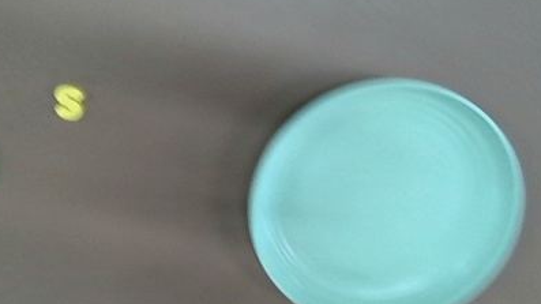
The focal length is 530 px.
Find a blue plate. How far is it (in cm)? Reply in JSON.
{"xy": [386, 203], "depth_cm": 41.0}
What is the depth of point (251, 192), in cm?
41.8
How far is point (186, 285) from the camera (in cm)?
44.9
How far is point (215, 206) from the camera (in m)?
0.424
